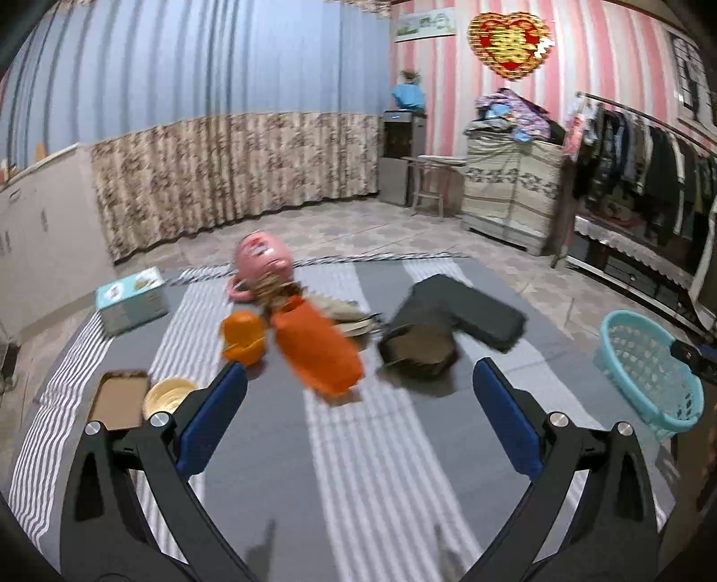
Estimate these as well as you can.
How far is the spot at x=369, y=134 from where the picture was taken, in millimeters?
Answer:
Approximately 2682 millimeters
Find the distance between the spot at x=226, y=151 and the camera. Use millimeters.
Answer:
Approximately 1872 millimeters
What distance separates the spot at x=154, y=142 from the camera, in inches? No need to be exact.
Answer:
Approximately 56 inches
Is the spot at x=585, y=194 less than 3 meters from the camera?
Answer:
Yes
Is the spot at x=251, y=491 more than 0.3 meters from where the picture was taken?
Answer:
No
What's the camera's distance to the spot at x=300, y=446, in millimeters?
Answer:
Approximately 184 millimeters
